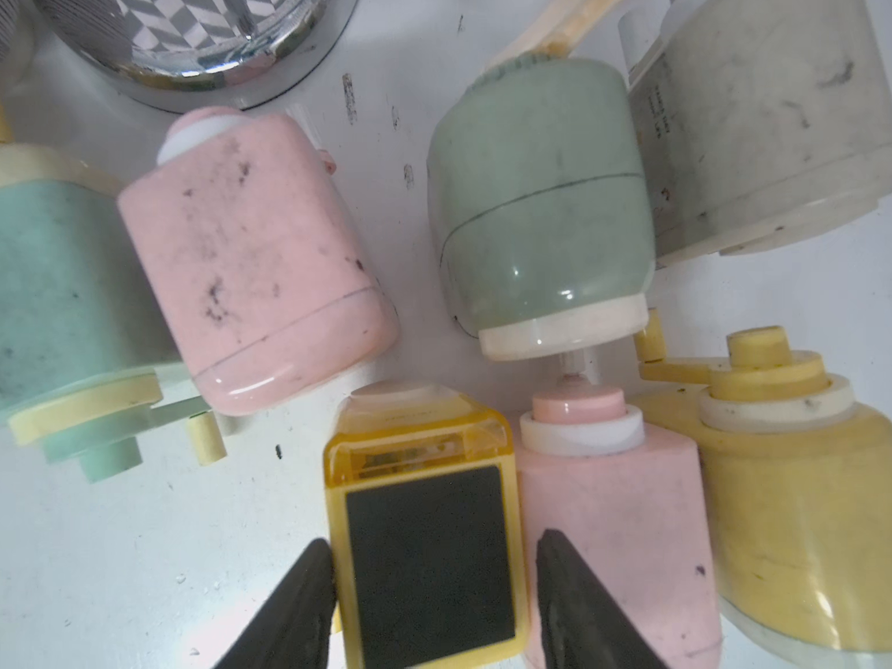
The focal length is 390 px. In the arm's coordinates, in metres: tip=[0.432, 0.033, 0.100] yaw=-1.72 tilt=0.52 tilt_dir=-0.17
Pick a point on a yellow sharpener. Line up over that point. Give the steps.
Yellow sharpener: at (427, 581)
Where the gripper would land: (414, 552)
Offset right in the image ≈ 0.002 m
Offset up in the image ≈ -0.003 m
Image right, in the arm's axes = (cos(yaw), sin(yaw)) = (cos(-1.72), sin(-1.72)) = (-0.149, -0.989)
Image up, in the arm's axes = (-sin(yaw), cos(yaw)) = (0.989, -0.149)
Move = offset right · image right + offset up · image up = 0.002 · (-0.149, -0.989) + (-0.003) · (0.989, -0.149) = (-0.003, -0.002) m
Goal = tip + move = (0.432, 0.033) + (-0.003, -0.002) = (0.429, 0.031) m
Distance to move = √((-0.003)² + (-0.002)²) = 0.004 m
Already lined up (within 0.02 m)? 0.004 < 0.02, so yes
